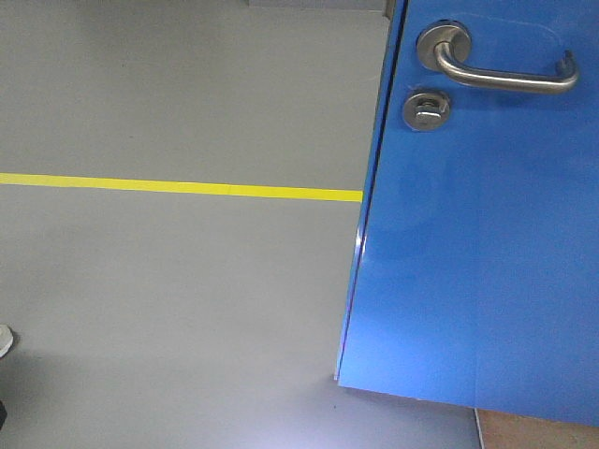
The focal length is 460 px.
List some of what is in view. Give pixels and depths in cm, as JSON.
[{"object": "white shoe", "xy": [7, 337], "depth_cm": 131.7}]
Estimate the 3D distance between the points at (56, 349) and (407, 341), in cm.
103.3
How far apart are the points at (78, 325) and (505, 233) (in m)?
1.262
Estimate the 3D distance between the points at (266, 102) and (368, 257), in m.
1.484
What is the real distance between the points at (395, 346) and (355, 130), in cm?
116.2
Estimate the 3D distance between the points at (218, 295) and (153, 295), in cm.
21.3
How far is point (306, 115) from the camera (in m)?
2.053
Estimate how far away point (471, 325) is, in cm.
90.1
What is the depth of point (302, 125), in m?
2.017
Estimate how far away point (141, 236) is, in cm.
163.0
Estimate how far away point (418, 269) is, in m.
0.785
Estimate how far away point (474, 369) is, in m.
1.050
